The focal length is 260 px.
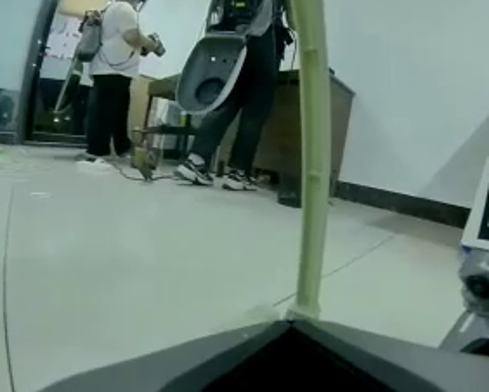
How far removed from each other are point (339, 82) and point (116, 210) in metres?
1.396

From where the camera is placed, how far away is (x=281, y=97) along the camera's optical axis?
4.902ft

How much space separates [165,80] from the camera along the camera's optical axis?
242.1 cm

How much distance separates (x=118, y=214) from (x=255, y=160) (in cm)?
106.4

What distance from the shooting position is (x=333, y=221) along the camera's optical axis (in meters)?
0.989

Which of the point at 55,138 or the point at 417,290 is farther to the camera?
the point at 55,138

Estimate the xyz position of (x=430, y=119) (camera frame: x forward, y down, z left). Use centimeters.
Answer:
(128.4, -46.9, -109.5)

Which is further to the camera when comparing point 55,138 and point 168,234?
point 55,138

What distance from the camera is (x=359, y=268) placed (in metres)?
0.542

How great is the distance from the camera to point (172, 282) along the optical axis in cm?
40.7

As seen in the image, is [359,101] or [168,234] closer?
[168,234]

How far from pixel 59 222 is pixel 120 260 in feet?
0.833

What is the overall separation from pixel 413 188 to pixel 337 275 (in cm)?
122.5

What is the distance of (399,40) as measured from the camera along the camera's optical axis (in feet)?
4.520

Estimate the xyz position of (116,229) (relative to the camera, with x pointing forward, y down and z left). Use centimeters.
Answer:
(59.5, 7.9, 30.1)

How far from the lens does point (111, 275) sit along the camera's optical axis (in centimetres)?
39.5

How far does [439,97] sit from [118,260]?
1727 millimetres

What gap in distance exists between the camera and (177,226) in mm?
690

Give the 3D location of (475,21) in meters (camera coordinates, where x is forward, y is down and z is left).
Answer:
(1.016, -1.063, -1.335)

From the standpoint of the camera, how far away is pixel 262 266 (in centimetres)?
51.3

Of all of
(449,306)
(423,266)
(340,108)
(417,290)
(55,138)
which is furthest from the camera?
(55,138)

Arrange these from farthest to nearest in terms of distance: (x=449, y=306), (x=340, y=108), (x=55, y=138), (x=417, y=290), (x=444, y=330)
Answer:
(x=55, y=138) → (x=340, y=108) → (x=417, y=290) → (x=449, y=306) → (x=444, y=330)

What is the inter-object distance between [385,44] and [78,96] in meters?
3.324
